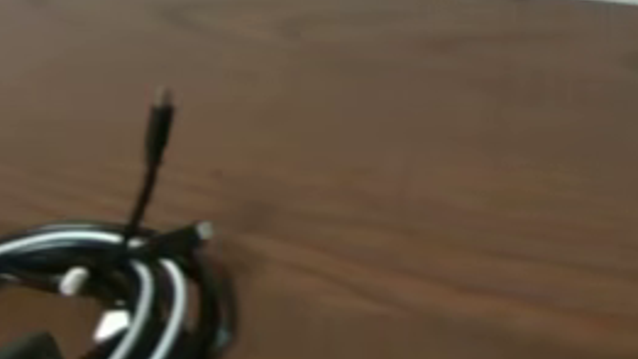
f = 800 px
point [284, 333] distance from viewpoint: 13.3in
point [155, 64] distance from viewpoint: 21.0in
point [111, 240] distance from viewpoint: 13.9in
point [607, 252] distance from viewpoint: 14.1in
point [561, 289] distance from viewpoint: 13.5in
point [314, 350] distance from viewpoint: 12.9in
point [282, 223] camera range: 15.5in
